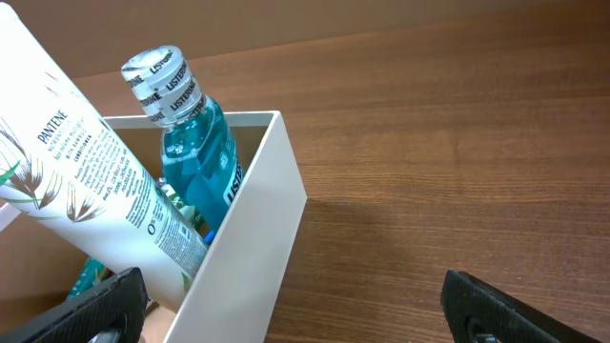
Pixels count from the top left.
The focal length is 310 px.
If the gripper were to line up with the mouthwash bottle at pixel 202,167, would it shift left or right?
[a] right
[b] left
b
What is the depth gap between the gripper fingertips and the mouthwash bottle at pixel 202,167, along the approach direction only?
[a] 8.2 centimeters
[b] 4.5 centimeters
a
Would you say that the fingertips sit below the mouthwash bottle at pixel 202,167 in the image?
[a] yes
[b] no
a
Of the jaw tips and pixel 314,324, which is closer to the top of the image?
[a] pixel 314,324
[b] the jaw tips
b
